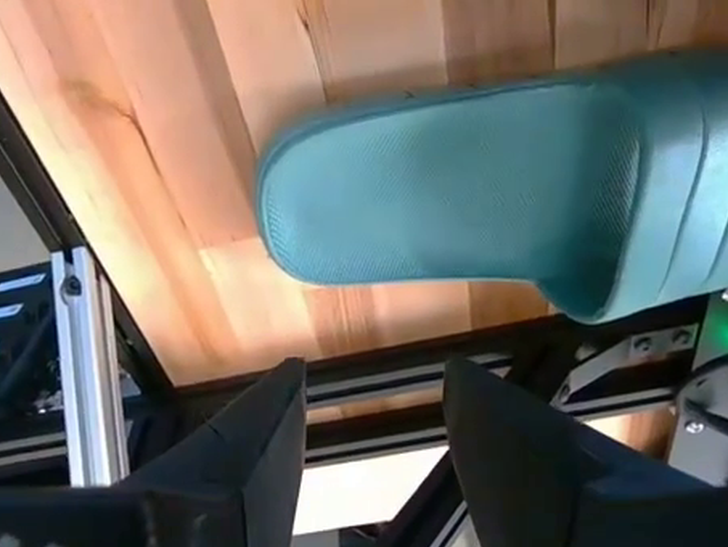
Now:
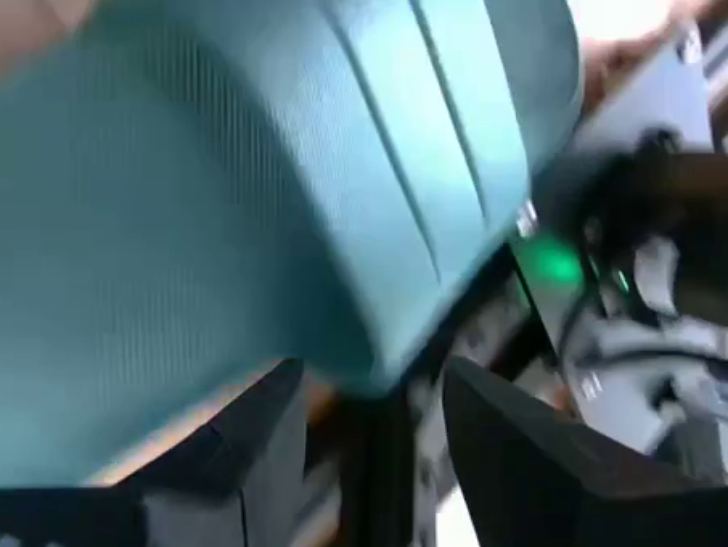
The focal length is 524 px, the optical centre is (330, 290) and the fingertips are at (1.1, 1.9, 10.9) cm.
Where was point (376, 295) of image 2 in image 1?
[619, 276]
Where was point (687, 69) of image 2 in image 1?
out of view
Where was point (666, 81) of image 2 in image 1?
out of view
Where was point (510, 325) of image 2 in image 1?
[672, 349]
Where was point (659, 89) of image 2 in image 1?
out of view
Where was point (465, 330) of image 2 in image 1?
[640, 335]
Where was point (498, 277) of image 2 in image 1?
[690, 317]
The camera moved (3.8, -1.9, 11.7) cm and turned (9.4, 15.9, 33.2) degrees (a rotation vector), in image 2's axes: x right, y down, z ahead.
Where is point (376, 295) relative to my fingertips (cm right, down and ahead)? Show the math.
Same point in image 1: (619, 276)
Lens distortion: small
Corrected for the turn = (619, 276) rotated by (-9.4, -15.9, -33.2) degrees = (431, 254)
Shift in x = 431 - 376 = 55 px
Pixels from centre = 431 - 330 = 101 px
Depth = (focal length * move right - pixels from centre * move ahead) / shift = (524 * 3.8 - 101 * 11.7) / 55 = (1991.2 - 1181.7) / 55 = 809.5 / 55 = 14.7 cm
Right of the camera = (x - centre x) * depth / focal length = (376 - 330) * 14.7 / 524 = 1.3 cm
Down from the camera = (y - centre y) * depth / focal length = (295 - 290) * 14.7 / 524 = 0.1 cm
From the fingertips = (right, down, depth) - fingertips = (1.3, 0.1, 14.7) - (1.1, 1.9, 10.9) = (0.2, -1.8, 3.8) cm
If I closed now, would that point be between the fingertips? no
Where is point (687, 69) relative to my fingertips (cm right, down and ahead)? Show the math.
Same point in image 1: out of view, so can't triangulate
Estimated depth: about 22.9 cm
Right of the camera: about 15.8 cm
Down from the camera: about -9.8 cm
From the fingertips = (right, down, depth) - fingertips = (15.8, -9.8, 22.9) - (1.1, 1.9, 10.9) = (14.7, -11.7, 12.0) cm
If I closed now, would that point be between the fingertips? no
